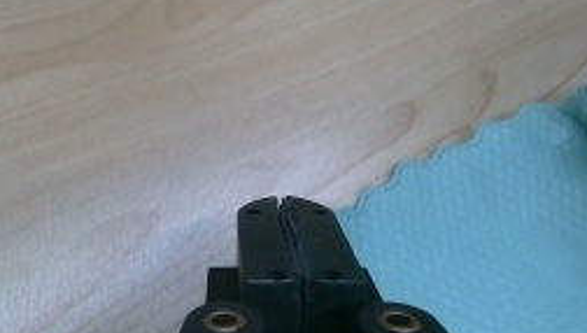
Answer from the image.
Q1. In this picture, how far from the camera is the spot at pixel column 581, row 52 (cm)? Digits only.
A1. 19.0

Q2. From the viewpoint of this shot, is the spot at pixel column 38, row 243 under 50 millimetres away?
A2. No.

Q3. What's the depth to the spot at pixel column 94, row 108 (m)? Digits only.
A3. 0.127

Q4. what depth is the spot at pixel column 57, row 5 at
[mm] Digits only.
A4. 142

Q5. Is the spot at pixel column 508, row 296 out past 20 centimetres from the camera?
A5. No.

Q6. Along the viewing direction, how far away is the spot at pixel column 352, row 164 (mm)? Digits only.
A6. 140

